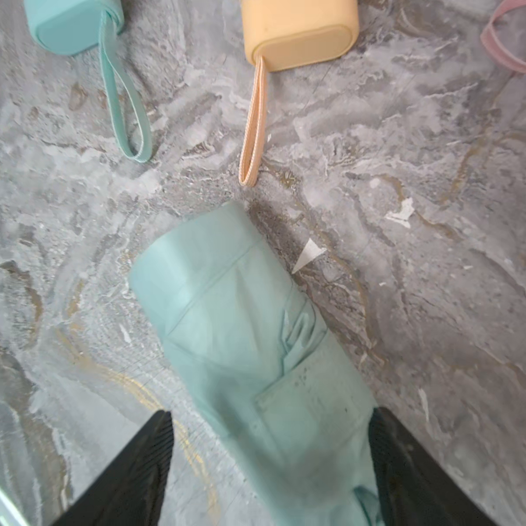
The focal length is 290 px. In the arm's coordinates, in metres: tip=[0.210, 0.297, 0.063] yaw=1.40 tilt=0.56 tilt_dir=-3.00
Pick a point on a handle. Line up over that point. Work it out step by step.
Handle: pixel (111, 64)
Where the gripper would land: (284, 408)
Offset right in the picture ≈ -0.101 m
Offset up in the picture ≈ 0.154 m
Picture right, in the arm's axes = (cos(yaw), sin(yaw)) = (cos(1.40), sin(1.40)) = (0.170, 0.985)
Picture up, in the arm's axes = (-sin(yaw), cos(yaw)) = (-0.985, 0.170)
Move = offset right * picture right + offset up * picture up = -0.101 * (0.170, 0.985) + 0.154 * (-0.985, 0.170) = (-0.169, -0.073) m
Target = tip + move = (0.210, 0.297) + (-0.169, -0.073) = (0.041, 0.224) m
Distance to move = sqrt((-0.169)^2 + (-0.073)^2) = 0.184 m
Lined up already (within 0.02 m)? 0.184 >= 0.02, so no
